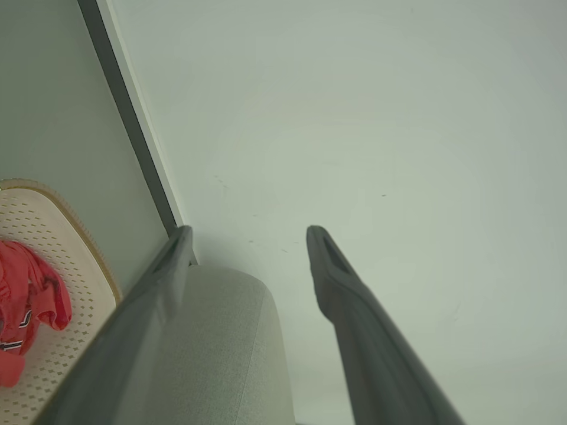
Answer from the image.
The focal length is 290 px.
**Question:** Taking depth into account, what's the distance between the surface at <407, 52> and the surface at <455, 139>? In cm, please.
**Answer:** 20.2cm.

**Question:** For the surface at <407, 52> and the surface at <263, 226>, which is farther from the camera?
**Answer:** The surface at <263, 226>.

**Question:** Estimate depth: the surface at <207, 405>. In cm, please.
**Answer:** 46.2cm.

**Question:** I wonder if the surface at <455, 139> is further away from the camera than the surface at <419, 222>. (yes/no)
**Answer:** No.

**Question:** how far apart the surface at <332, 190> and the surface at <419, 222>
In cm, please.
**Answer:** 22.9cm.

**Question:** The surface at <263, 226> and the surface at <544, 332>: distance? In cm, please.
**Answer:** 91.5cm.

**Question:** Estimate depth: the surface at <332, 190>. In cm, please.
**Answer:** 70.3cm.

**Question:** what is distance of the surface at <544, 332> to the camera
In cm, please.
**Answer:** 90.0cm.

